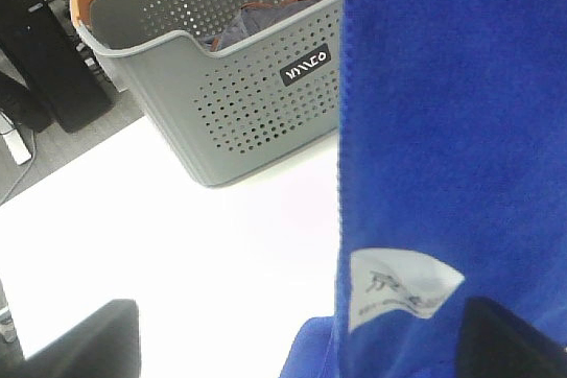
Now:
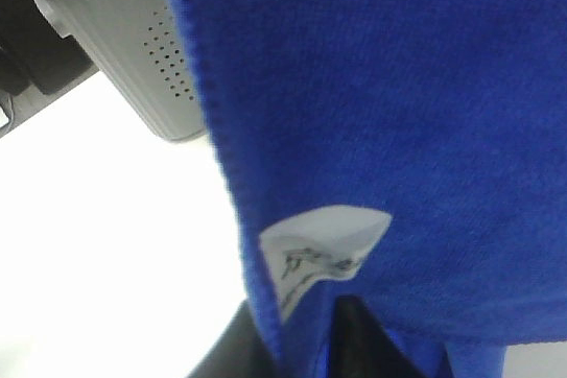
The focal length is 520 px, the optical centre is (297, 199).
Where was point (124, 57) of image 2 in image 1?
[175, 111]
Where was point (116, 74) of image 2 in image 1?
[166, 125]
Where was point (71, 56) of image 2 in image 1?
[95, 97]
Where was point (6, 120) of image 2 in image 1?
[28, 156]
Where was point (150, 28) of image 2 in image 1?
[201, 88]
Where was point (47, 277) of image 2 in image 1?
[90, 308]
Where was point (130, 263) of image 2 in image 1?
[168, 298]
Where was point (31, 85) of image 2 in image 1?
[55, 123]
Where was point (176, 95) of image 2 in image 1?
[218, 146]
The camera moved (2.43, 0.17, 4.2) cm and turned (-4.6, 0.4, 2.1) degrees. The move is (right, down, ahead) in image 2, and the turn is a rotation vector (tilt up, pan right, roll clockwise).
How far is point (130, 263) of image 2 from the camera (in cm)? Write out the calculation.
In image 1: (168, 298)
Lens distortion: small
With the camera's turn undone = (168, 298) rotated by (4.6, -0.4, -2.1) degrees = (169, 260)
Parallax in x = 169 − 130 = 39 px
Pixels from centre = 169 − 297 = -128 px
Depth = (focal length × move right − pixels from centre × move ahead) ÷ parallax = (520 × 2.43 − (-128) × 4.2) ÷ 39 = (1263.6 − (-537.6)) ÷ 39 = 1801.2 ÷ 39 = 46.2 cm
